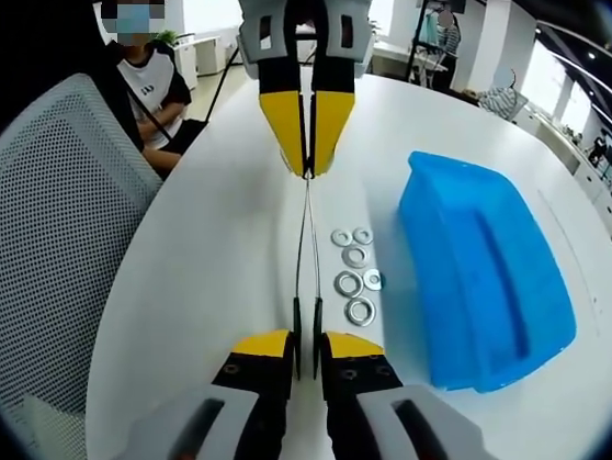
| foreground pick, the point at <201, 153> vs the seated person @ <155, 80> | the point at <201, 153> |
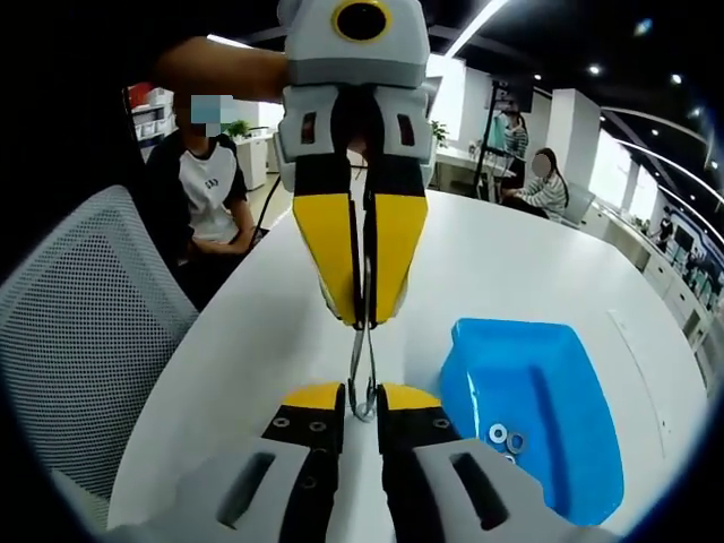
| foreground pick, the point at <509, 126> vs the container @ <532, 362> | the container @ <532, 362> |
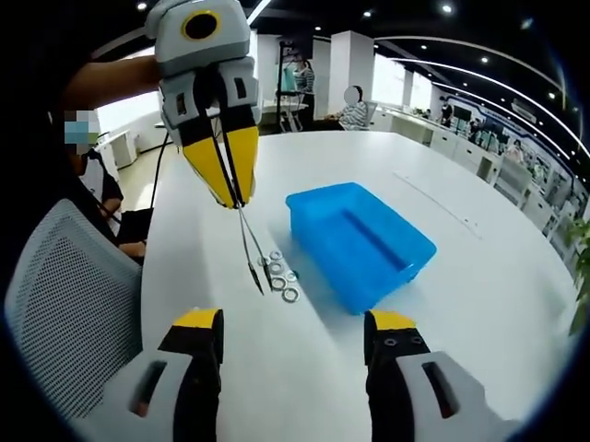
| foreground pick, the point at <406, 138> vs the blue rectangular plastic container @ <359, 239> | the blue rectangular plastic container @ <359, 239> |
